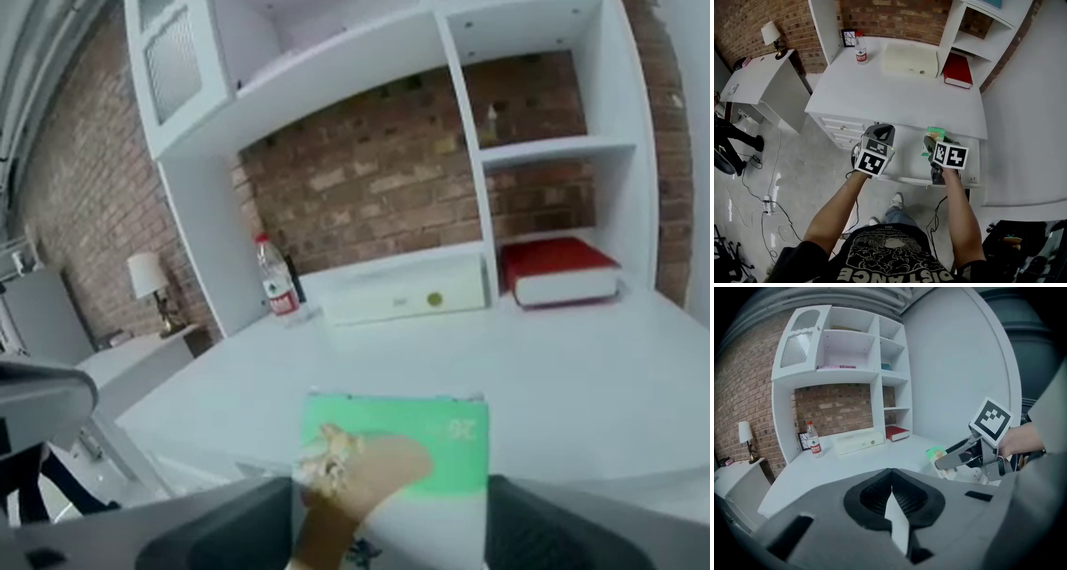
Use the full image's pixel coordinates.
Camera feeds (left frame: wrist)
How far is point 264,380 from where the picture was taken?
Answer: 45.8 centimetres
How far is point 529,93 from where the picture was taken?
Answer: 58.7 centimetres
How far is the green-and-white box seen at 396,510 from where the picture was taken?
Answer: 7.2 centimetres
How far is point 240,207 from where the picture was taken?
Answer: 91.4 centimetres
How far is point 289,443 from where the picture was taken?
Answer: 28.7 centimetres
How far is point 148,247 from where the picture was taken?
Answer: 128.6 centimetres
